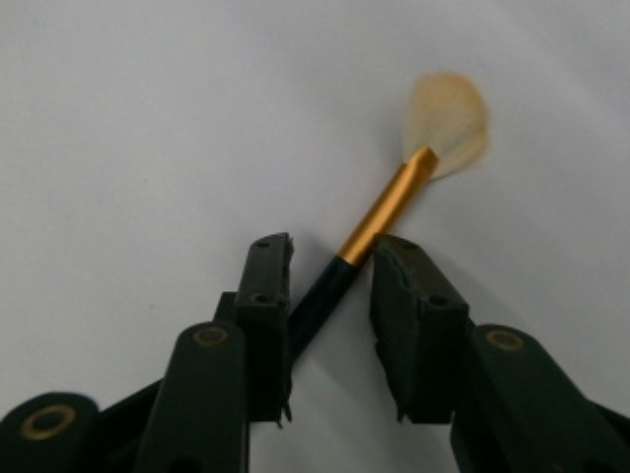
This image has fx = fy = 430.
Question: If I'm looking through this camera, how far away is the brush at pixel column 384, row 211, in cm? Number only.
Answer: 11.0

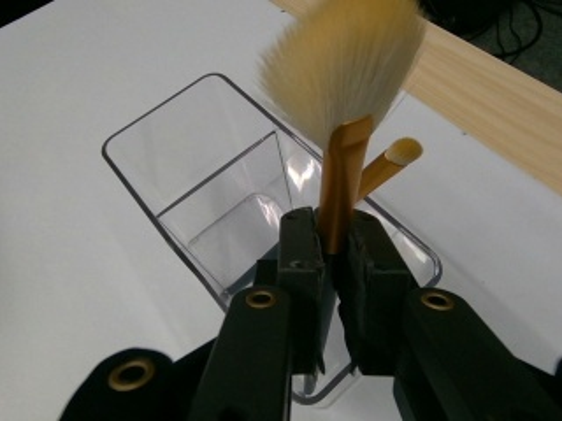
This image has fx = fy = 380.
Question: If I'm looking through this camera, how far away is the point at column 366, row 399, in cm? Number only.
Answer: 18.8

